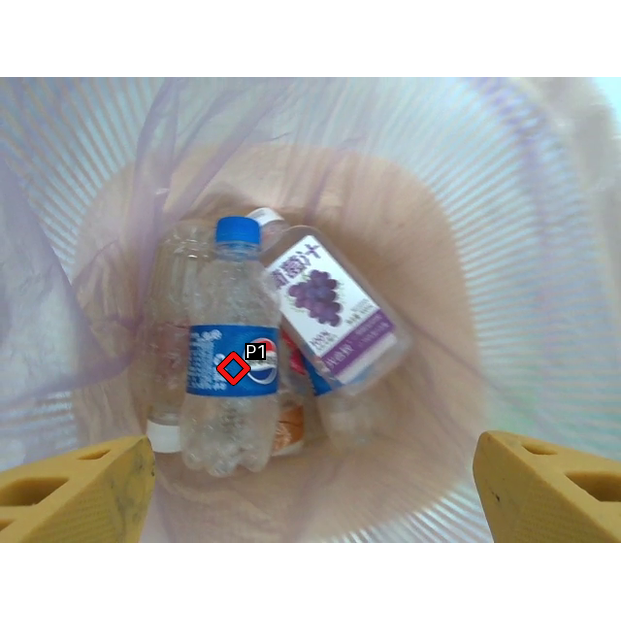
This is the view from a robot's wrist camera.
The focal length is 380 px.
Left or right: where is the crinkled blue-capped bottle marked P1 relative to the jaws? Going by the photo, left.
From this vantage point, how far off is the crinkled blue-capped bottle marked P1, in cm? Looks like 22.0 centimetres.
